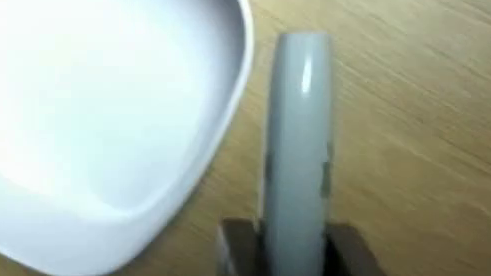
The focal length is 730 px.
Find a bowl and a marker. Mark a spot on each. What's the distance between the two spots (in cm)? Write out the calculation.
Bowl: at (55, 62), depth: about 38.5 cm
Marker: at (298, 132), depth: about 15.0 cm
Gap across the image: about 9.7 cm
Depth gap = 38.5 - 15.0 = 23.5 cm
Distance = sqrt(gap across the image^2 + depth gap^2) = sqrt(9.7^2 + 23.5^2) = 25.4 cm
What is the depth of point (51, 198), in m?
0.40
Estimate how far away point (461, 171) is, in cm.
34.9
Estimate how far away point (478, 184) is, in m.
0.35
